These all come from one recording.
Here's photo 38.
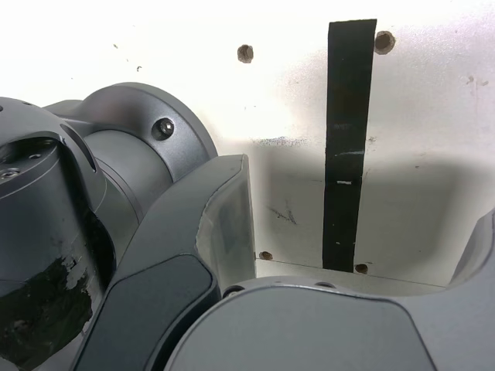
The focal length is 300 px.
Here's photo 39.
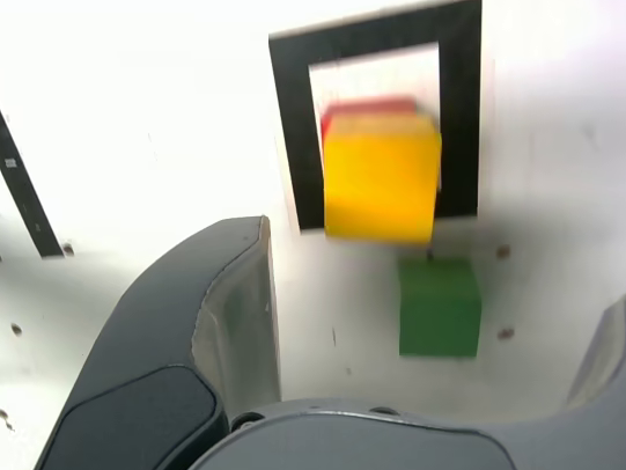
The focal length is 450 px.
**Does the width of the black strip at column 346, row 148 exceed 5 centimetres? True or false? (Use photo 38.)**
False

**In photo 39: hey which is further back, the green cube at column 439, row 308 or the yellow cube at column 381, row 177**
The green cube

